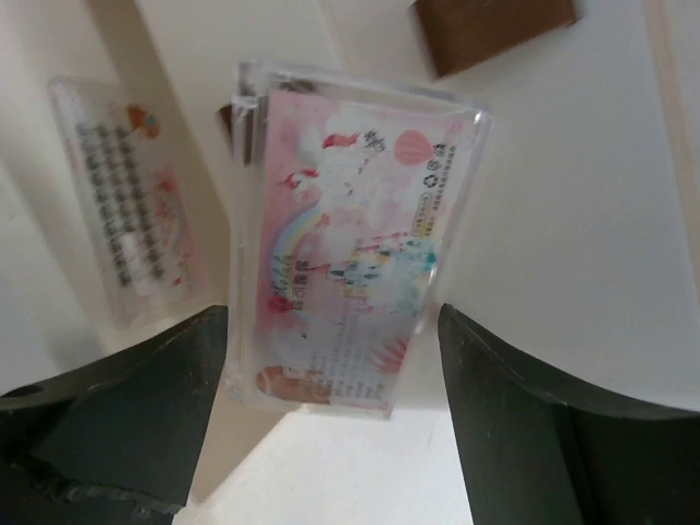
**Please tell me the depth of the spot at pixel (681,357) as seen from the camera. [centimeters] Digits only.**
11.8

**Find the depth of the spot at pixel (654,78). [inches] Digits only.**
3.9

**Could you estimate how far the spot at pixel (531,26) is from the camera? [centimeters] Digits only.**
10.5

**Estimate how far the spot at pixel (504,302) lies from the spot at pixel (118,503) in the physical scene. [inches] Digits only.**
4.5

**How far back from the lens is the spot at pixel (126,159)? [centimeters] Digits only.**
21.7

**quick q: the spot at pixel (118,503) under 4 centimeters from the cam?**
no

